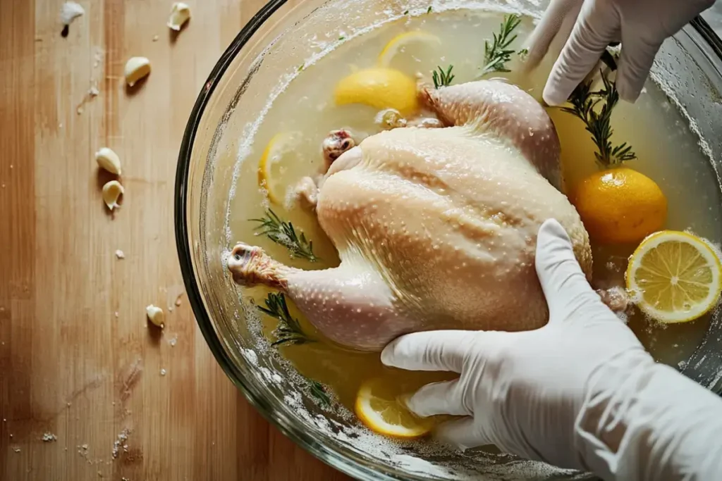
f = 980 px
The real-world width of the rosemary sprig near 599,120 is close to three centimetres.
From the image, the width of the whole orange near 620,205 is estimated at seven centimetres.
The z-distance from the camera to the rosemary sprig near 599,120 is seventy-six centimetres.
